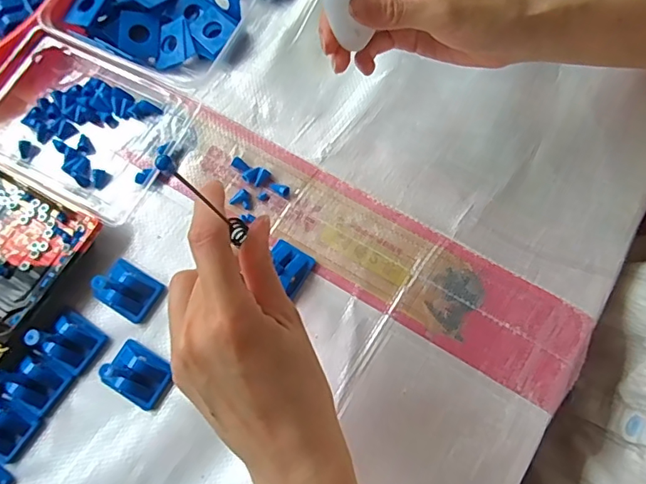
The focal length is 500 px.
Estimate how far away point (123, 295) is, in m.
0.345
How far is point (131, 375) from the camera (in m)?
0.326
